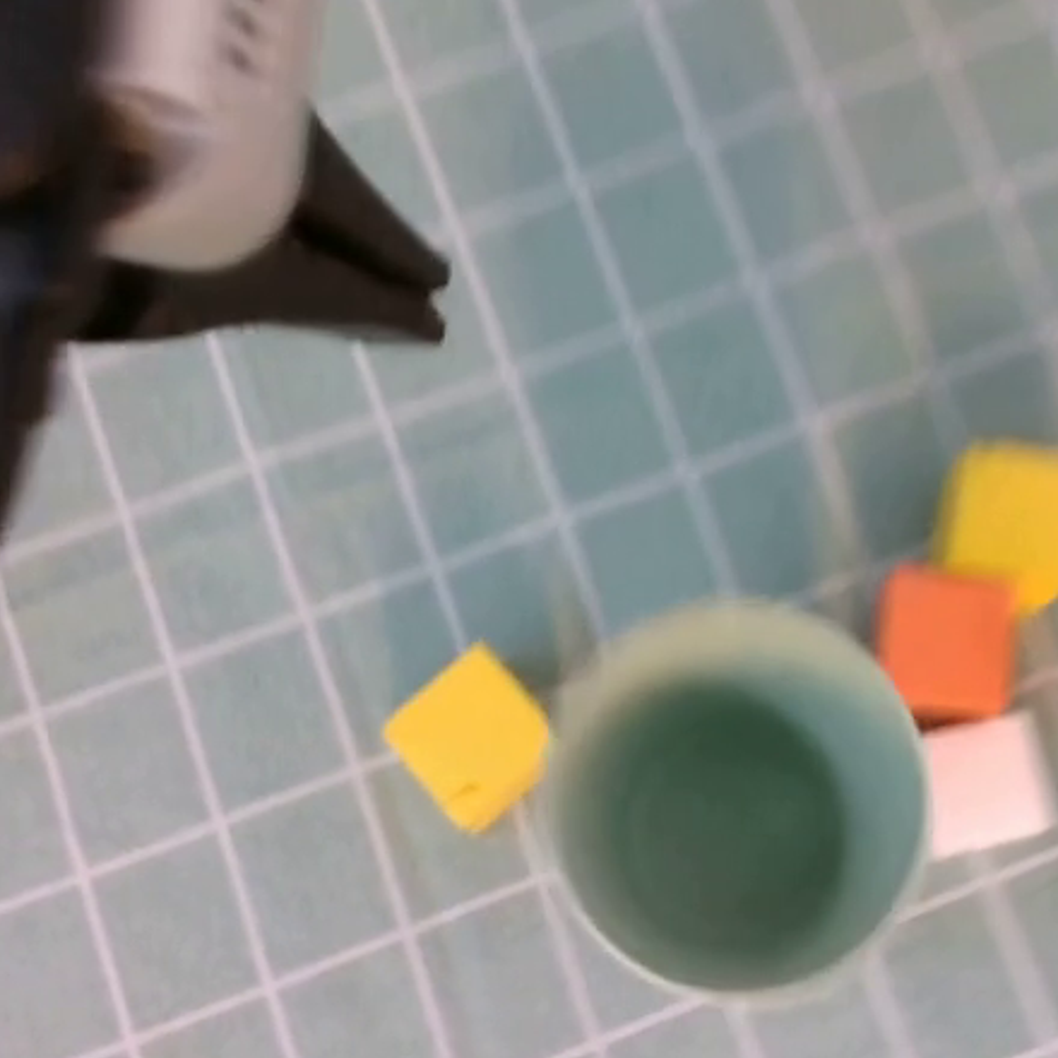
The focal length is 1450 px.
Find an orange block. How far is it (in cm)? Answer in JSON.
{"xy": [948, 643], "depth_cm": 39.2}
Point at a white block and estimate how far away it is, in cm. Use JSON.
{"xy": [987, 785], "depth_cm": 39.5}
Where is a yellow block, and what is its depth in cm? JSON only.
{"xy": [1015, 520], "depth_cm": 40.4}
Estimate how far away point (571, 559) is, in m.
0.43
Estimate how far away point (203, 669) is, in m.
0.42
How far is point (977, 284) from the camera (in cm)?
45.3
